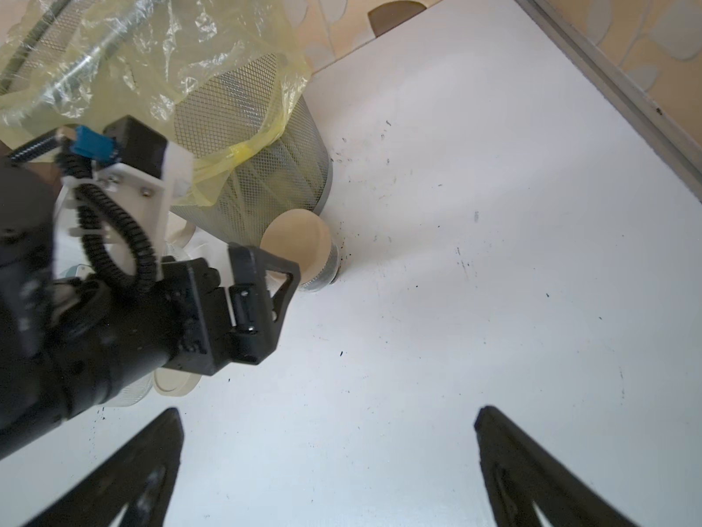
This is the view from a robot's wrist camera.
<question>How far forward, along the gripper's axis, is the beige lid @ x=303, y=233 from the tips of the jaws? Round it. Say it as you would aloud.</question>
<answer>twenty-five centimetres</answer>
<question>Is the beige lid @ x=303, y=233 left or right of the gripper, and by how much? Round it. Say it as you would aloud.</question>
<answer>left: three centimetres</answer>
